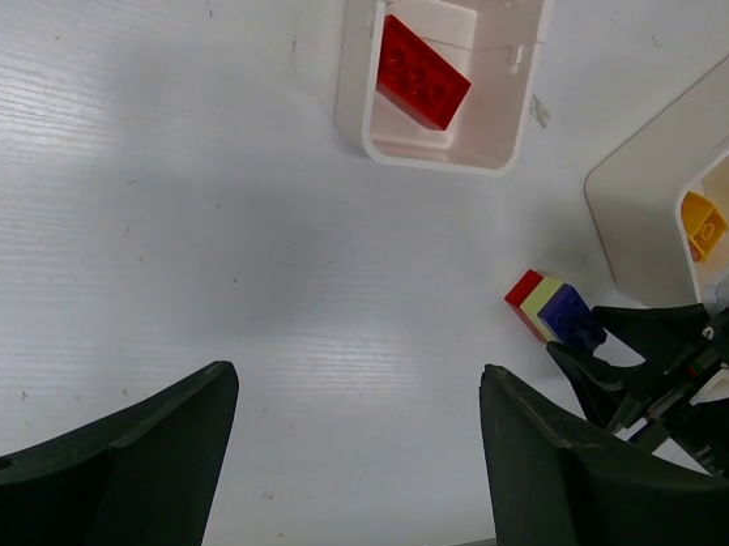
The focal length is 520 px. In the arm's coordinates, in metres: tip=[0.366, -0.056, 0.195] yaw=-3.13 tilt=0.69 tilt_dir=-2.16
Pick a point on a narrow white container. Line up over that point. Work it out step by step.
Narrow white container: at (490, 39)
Spot straight below the gripper: (234, 254)
Offset right in the image ≈ 0.154 m
Offset up in the image ≈ 0.122 m
Image right, in the arm's axes = (cos(yaw), sin(yaw)) = (cos(-3.13), sin(-3.13)) = (-1.000, -0.012)
Image up, in the arm's axes = (-sin(yaw), cos(yaw)) = (0.012, -1.000)
Move = offset right × image right + offset up × image up = 0.154 × (-1.000, -0.012) + 0.122 × (0.012, -1.000) = (-0.153, -0.124) m
Target = tip + move = (0.366, -0.056) + (-0.153, -0.124) = (0.213, -0.180) m
Length of the move = √((-0.153)² + (-0.124)²) = 0.197 m
Lined up before moving (within 0.02 m)? 0.197 ≥ 0.02, so no
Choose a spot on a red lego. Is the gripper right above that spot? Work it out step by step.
Red lego: at (417, 79)
Spot straight below the gripper: (234, 254)
Offset right in the image ≈ 0.104 m
Offset up in the image ≈ 0.098 m
Image right, in the arm's axes = (cos(yaw), sin(yaw)) = (cos(-3.13), sin(-3.13)) = (-1.000, -0.012)
Image up, in the arm's axes = (-sin(yaw), cos(yaw)) = (0.012, -1.000)
Move = offset right × image right + offset up × image up = 0.104 × (-1.000, -0.012) + 0.098 × (0.012, -1.000) = (-0.103, -0.099) m
Target = tip + move = (0.366, -0.056) + (-0.103, -0.099) = (0.263, -0.155) m
Length of the move = √((-0.103)² + (-0.099)²) = 0.143 m
Lined up (within 0.02 m)? 0.143 ≥ 0.02, so no
